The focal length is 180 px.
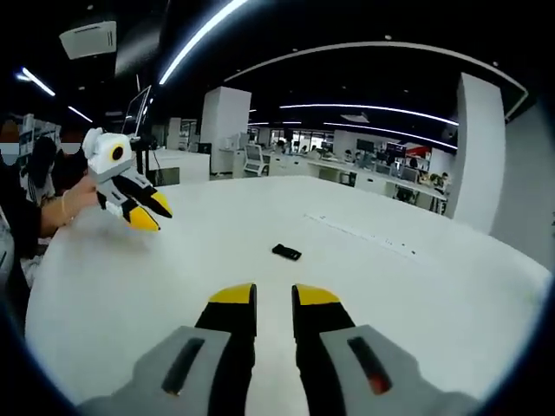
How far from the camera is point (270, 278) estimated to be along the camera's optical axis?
0.23m

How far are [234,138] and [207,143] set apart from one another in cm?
88.5

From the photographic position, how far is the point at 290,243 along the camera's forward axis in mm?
323

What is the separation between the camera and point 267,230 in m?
0.36

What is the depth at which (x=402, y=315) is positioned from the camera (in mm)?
163

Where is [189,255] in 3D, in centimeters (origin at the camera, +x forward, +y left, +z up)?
(25.3, 13.5, -6.9)

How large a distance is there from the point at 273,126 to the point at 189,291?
5.60 m

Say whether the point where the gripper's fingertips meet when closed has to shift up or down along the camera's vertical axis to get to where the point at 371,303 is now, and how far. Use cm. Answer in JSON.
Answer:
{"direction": "down", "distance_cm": 6.4}

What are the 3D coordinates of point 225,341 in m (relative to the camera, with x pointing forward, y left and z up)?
(0.060, 0.022, -0.055)

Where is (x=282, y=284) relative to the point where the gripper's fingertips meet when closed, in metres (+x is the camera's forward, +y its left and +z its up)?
(0.093, 0.005, -0.040)

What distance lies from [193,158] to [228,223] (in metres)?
1.92

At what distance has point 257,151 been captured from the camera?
10.674 feet

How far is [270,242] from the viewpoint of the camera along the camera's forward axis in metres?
0.32

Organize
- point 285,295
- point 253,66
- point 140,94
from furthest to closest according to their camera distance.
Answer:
point 253,66
point 140,94
point 285,295

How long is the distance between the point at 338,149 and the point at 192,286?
205.09 inches

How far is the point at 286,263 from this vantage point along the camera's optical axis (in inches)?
10.50

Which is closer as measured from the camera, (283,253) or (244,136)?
(283,253)

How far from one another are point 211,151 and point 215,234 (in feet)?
15.29

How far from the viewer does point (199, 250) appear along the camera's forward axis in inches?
10.63

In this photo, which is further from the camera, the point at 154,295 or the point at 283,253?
the point at 283,253

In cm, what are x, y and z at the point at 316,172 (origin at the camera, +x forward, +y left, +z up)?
(293.4, -63.8, 61.9)

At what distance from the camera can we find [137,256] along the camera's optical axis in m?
0.22

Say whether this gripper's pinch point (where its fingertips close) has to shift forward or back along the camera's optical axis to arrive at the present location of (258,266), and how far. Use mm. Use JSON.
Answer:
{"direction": "forward", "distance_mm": 125}

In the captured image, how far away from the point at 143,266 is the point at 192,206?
0.823ft

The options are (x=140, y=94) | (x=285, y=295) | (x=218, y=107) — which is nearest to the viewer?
(x=285, y=295)

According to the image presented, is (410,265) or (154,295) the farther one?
(410,265)

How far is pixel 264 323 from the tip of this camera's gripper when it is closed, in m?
0.07
